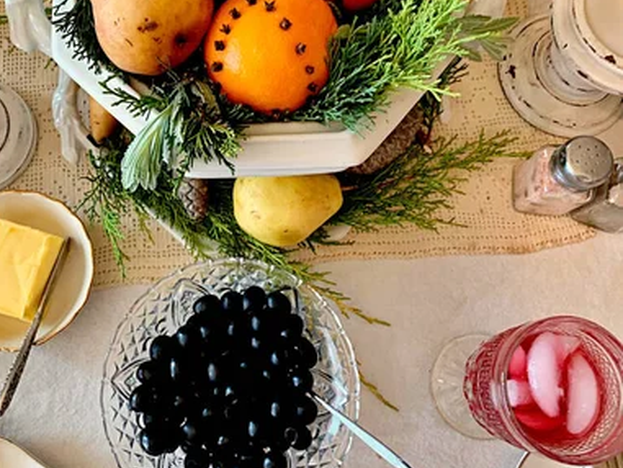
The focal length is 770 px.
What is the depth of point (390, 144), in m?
0.62
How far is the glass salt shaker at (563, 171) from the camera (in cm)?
66.6
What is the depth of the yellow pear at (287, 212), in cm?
59.7
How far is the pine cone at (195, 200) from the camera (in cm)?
62.7
